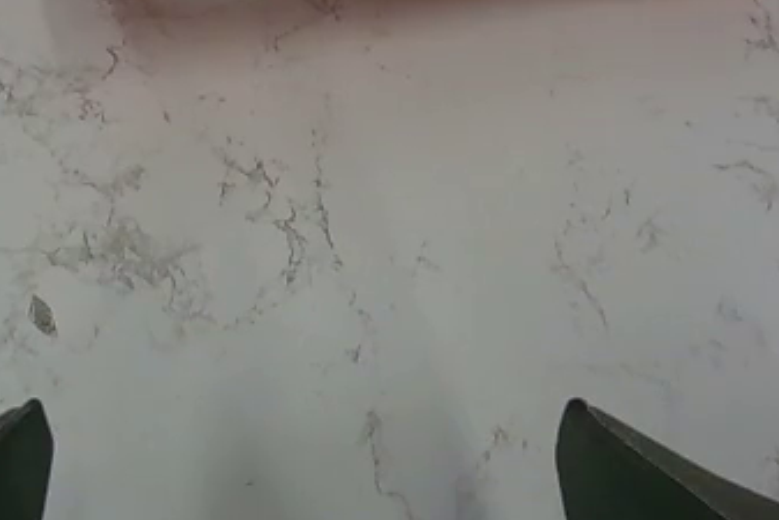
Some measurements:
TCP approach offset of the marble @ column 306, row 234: 98 millimetres.
